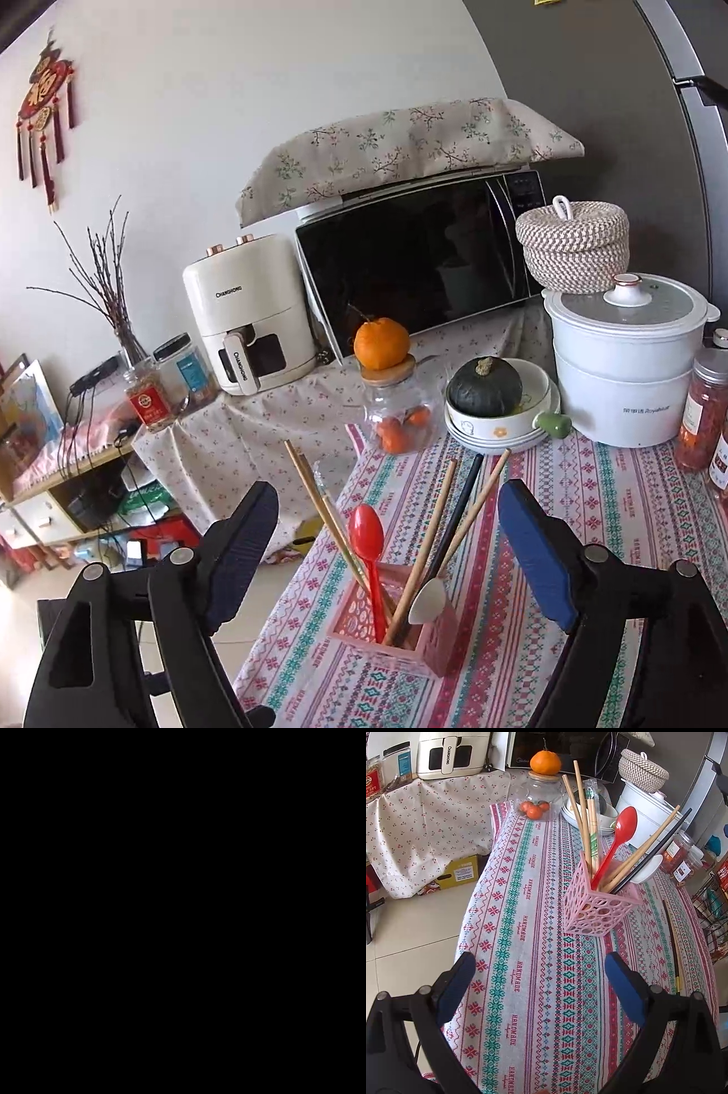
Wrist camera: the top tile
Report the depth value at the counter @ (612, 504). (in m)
0.289
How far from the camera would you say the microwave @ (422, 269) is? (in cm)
55.9
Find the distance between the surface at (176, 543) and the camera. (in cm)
70.9
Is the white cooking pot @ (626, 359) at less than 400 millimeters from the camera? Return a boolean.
True
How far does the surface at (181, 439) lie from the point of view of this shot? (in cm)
65.9
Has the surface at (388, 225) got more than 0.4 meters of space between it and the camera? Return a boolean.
True
